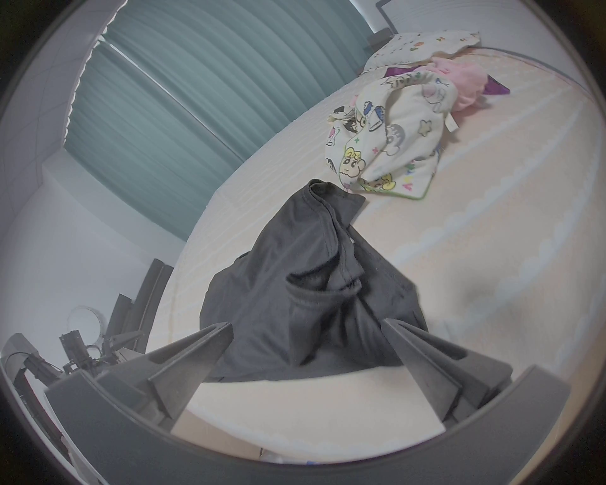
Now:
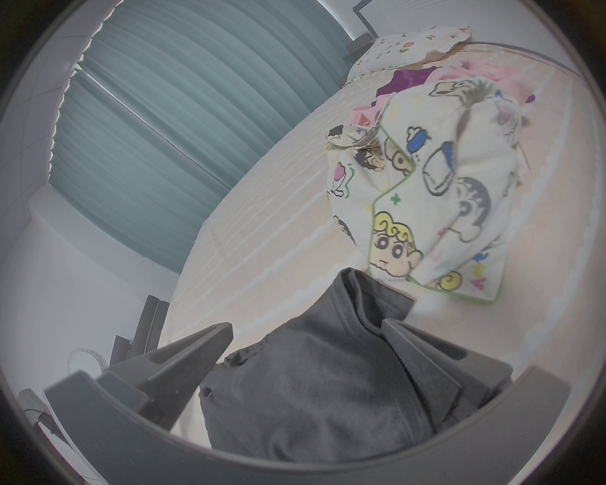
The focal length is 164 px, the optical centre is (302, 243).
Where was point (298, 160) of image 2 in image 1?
[309, 134]
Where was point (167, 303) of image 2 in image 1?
[171, 267]
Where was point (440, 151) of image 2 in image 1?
[374, 110]
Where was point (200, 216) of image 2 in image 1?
[212, 186]
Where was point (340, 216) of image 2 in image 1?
[329, 156]
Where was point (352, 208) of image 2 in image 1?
[335, 150]
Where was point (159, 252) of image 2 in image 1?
[169, 218]
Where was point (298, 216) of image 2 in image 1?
[303, 170]
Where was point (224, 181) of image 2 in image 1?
[239, 154]
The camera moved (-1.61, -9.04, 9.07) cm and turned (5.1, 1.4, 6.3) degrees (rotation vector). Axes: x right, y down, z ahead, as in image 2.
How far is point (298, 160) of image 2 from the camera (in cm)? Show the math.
In image 1: (309, 134)
Lens distortion: too large to triangulate
Depth by eye ≈ 46.9 cm
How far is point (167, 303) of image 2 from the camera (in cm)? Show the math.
In image 1: (171, 267)
Lens distortion: too large to triangulate
Depth by eye ≈ 169.2 cm
